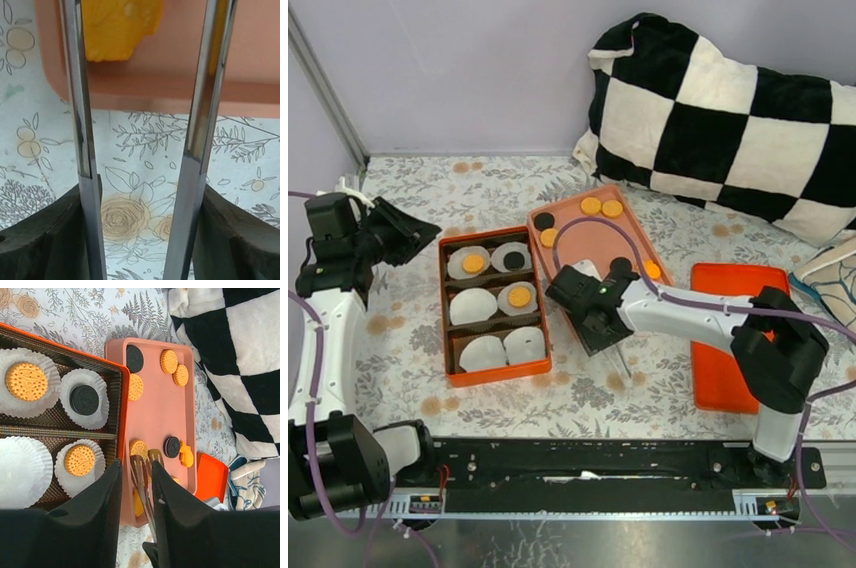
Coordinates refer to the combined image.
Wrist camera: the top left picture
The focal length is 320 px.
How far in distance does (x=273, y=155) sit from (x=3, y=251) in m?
0.186

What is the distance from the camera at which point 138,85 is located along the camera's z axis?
0.466 ft

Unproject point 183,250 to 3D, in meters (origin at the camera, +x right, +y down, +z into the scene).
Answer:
(0.015, 0.039, 0.110)

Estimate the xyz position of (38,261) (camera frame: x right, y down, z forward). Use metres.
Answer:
(-0.021, 0.025, 0.066)

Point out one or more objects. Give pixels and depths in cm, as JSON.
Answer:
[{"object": "odd-shaped orange cookie", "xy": [122, 5], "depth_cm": 12.0}]

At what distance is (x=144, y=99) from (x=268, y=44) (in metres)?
0.069

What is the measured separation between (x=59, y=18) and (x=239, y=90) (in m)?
0.087

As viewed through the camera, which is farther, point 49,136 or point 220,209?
point 49,136

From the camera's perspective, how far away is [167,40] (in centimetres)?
14.6

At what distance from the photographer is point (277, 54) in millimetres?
155

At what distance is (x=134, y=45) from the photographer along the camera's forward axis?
0.130 meters

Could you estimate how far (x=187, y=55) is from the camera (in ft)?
0.493

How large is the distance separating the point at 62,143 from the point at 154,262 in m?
0.122

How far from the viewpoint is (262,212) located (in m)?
0.232

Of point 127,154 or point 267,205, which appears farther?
point 267,205

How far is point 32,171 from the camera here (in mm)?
189

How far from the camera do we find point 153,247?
234 mm

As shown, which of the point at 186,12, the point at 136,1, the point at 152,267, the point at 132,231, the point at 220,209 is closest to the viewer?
the point at 220,209
